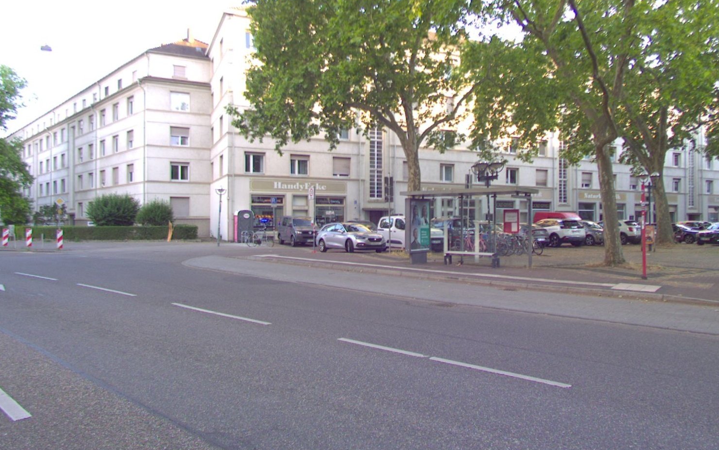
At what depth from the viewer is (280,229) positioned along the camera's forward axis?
34.1 meters

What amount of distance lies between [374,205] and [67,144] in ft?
134

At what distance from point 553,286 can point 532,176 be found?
1522 inches

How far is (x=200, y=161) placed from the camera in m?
43.5

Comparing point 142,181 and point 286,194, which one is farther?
point 142,181

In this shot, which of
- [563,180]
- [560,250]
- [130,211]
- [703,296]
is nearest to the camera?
[703,296]

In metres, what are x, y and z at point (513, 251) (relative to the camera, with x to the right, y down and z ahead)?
(6.81, 1.11, 21.38)

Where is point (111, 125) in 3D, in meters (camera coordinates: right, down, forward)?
(-23.99, -9.43, 47.31)

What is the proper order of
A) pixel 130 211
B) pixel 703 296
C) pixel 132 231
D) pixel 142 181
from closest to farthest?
pixel 703 296 → pixel 132 231 → pixel 130 211 → pixel 142 181

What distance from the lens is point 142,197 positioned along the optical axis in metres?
42.4

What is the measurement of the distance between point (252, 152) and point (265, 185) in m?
2.55

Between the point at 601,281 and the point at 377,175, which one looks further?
the point at 377,175

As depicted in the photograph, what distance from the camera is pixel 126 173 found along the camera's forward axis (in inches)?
1768

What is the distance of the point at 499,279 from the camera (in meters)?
13.2

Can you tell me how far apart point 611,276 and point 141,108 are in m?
40.8

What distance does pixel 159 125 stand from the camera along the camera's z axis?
4209 centimetres

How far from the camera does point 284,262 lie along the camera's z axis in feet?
61.1

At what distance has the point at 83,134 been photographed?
178ft

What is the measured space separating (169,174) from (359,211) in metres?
17.0

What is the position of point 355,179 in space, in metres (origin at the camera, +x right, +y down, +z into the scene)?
(-0.28, -3.63, 39.99)

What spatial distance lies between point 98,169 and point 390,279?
46034 millimetres

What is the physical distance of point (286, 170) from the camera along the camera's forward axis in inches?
1477

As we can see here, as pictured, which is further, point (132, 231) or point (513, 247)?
point (132, 231)
